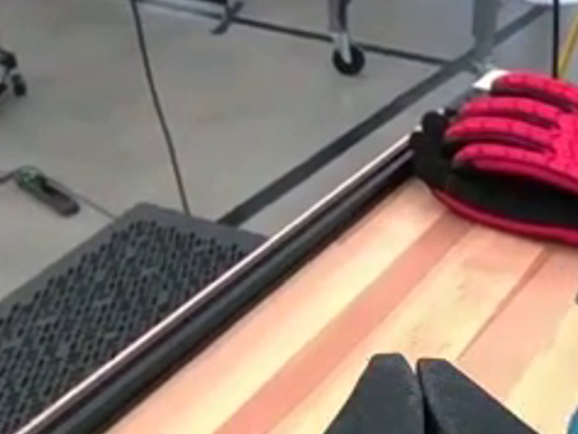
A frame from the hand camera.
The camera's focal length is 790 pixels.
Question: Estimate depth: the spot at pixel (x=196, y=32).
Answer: 11.1 feet

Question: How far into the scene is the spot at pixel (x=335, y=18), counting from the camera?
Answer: 9.4 feet

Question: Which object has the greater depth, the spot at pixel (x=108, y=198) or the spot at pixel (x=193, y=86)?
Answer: the spot at pixel (x=193, y=86)

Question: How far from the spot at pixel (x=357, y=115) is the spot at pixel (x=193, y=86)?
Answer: 2.1 feet

